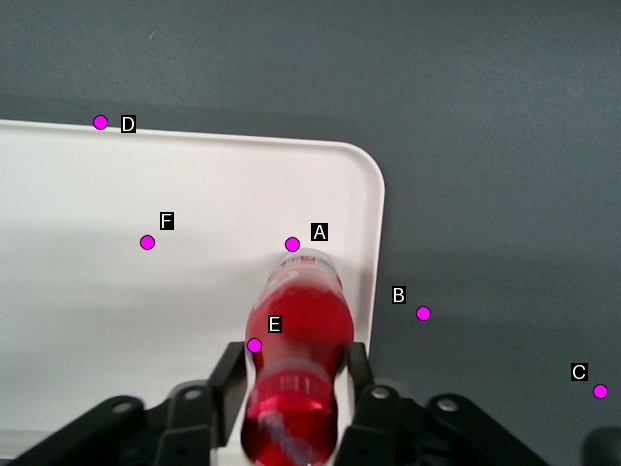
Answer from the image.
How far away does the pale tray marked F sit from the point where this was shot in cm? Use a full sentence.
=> The picture puts the pale tray marked F at a depth of 28.5 centimetres.
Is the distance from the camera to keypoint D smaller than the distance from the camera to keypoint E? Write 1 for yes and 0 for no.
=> 0
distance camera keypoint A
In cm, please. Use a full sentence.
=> The camera is separated from keypoint A by 28.8 centimetres.
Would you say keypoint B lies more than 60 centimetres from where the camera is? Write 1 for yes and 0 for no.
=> 0
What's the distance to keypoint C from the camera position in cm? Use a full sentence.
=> The depth of keypoint C is 31.8 centimetres.
